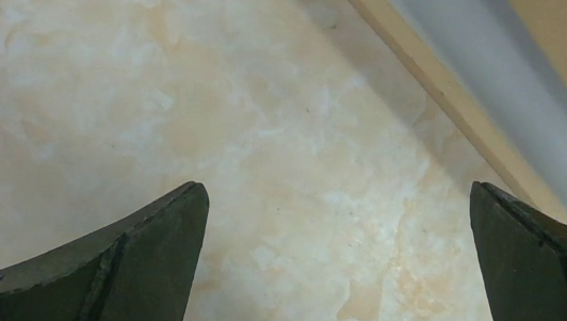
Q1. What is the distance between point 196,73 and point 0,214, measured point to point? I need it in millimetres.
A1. 161 mm.

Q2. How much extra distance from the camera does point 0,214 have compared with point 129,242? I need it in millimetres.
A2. 232 mm.

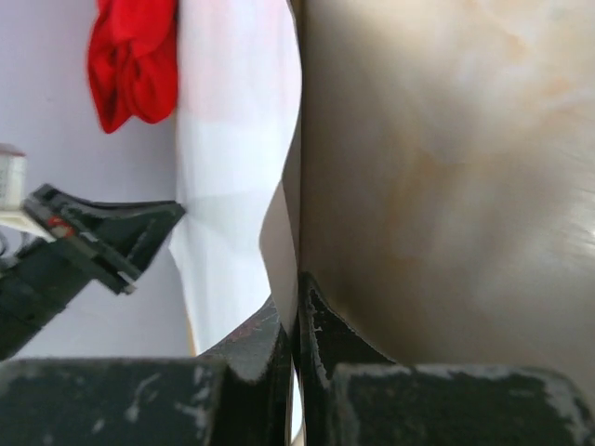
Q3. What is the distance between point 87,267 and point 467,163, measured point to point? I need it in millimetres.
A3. 323 mm.

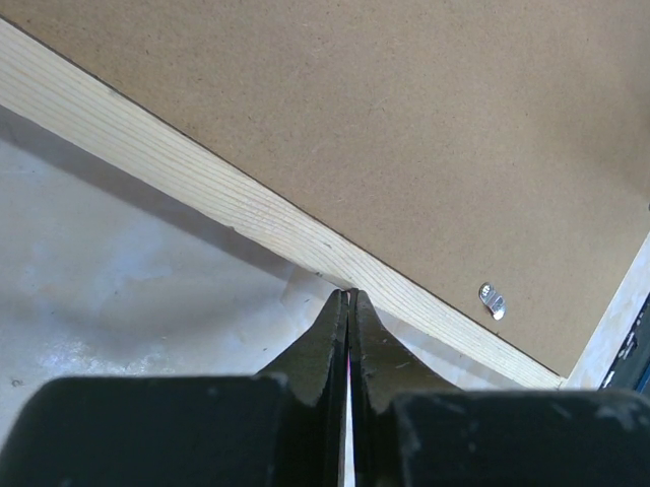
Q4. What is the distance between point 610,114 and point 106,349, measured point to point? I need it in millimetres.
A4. 231 mm.

